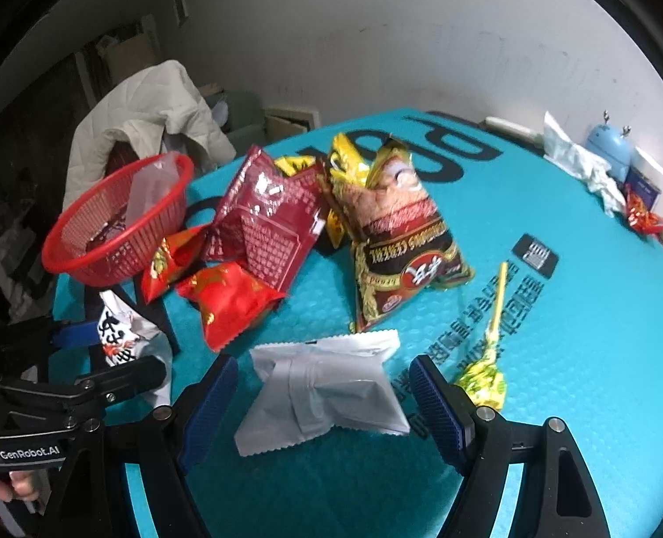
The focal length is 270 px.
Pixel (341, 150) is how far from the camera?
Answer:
0.184 meters
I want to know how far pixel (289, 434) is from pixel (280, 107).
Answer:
1.108 meters
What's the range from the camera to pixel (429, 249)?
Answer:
0.125 meters
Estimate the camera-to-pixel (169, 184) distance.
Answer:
0.189 meters
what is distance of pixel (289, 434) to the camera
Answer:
0.096 meters
